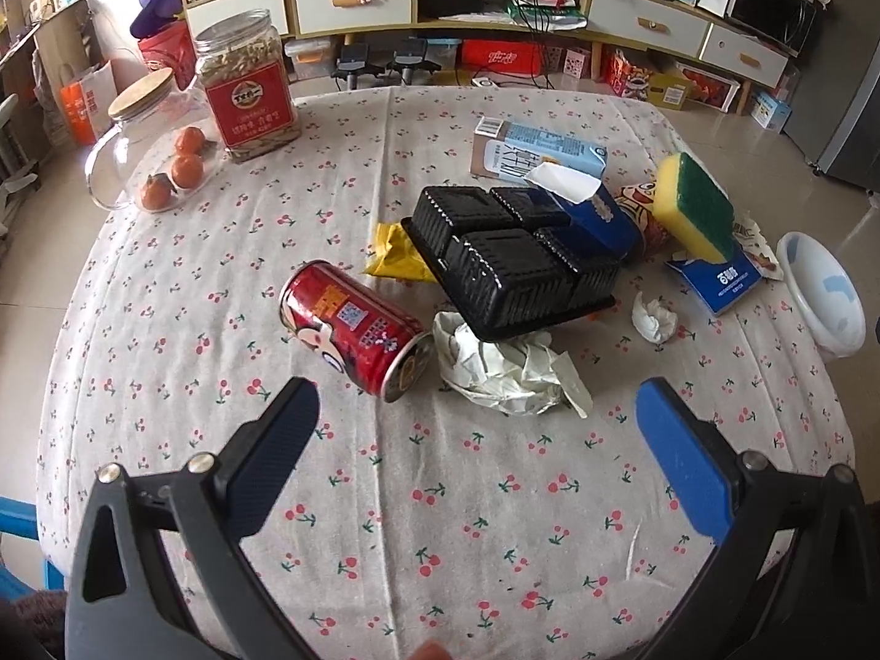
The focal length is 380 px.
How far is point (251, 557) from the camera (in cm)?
14.7
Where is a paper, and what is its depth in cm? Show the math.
Position in the image: (517, 377)
Edge pixels: (437, 355), (583, 384)
Apparent span = √((583 − 437)² + (384 − 355)²) = 149 px
Real span ≈ 8.3 cm
Distance = focal length × real span ÷ apparent span = 380 × 8.3 ÷ 149 = 21.2 cm
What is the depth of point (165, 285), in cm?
25.0
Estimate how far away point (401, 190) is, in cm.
32.9
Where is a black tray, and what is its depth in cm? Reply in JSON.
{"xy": [483, 330], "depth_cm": 19.5}
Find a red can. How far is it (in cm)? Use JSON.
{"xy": [363, 336], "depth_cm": 18.9}
